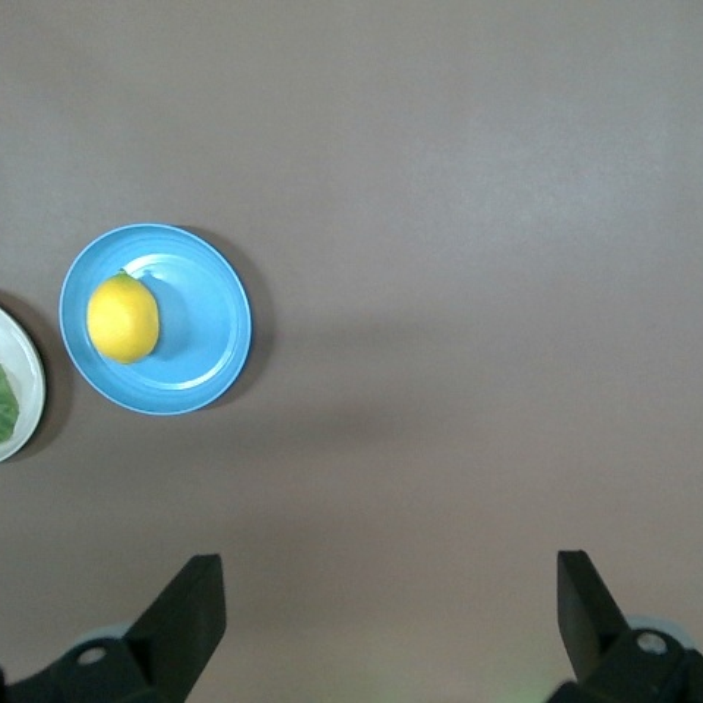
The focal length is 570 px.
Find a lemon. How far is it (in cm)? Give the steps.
Location: (122, 306)
Edge pixels: (95, 292), (152, 349)
Span in pixels = √((152 - 95)² + (349 - 292)²) = 81 px
Real span ≈ 7.4 cm
Distance = focal length · real span / span in pixels = 570 · 7.4 / 81 = 52.1 cm
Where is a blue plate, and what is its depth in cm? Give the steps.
Location: (196, 359)
Edge pixels: (60, 319), (249, 319)
Span in pixels = 249 - 60 = 189 px
Real span ≈ 19.3 cm
Distance = focal length · real span / span in pixels = 570 · 19.3 / 189 = 58.2 cm
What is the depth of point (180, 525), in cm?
64.1
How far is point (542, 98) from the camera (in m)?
0.554
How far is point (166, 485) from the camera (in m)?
0.633
